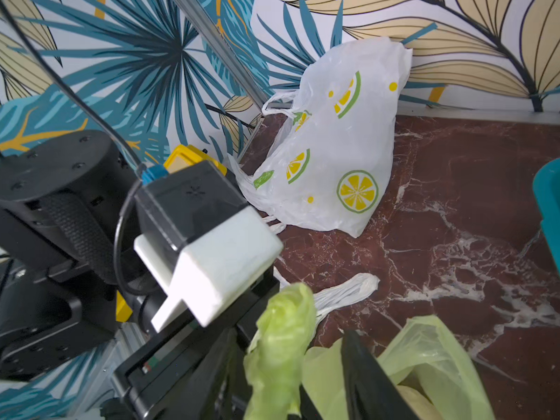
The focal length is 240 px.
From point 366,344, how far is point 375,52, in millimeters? 427 mm
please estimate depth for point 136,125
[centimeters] 58.2 cm
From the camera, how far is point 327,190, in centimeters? 39.9 cm
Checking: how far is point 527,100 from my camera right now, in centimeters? 36.8 cm
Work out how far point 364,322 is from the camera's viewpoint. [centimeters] 37.3 cm
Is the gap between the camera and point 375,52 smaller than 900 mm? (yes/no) yes
